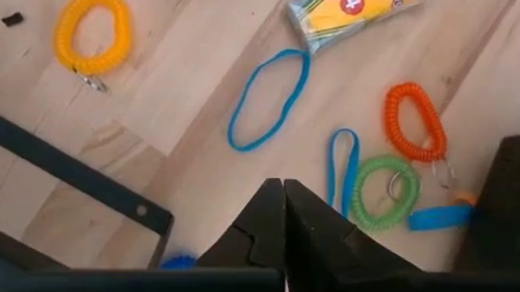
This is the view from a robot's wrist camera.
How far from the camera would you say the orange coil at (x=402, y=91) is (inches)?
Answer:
10.0 in
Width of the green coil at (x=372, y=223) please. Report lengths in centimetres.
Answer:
4.7 cm
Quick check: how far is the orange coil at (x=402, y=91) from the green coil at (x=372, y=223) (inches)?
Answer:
3.6 in
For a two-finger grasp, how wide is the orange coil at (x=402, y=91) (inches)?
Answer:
1.4 in
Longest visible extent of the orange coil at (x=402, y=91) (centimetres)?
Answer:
5.7 cm
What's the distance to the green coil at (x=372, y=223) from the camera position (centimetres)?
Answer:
25.5 cm
